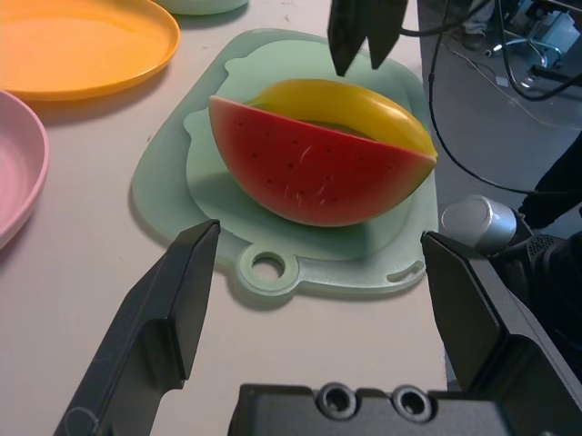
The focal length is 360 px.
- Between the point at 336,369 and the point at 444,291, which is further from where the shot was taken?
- the point at 336,369
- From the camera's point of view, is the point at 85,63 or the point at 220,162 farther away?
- the point at 85,63
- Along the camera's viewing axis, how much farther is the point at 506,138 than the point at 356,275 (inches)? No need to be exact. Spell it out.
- seventy-three inches
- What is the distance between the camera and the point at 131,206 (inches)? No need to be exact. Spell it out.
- eight inches
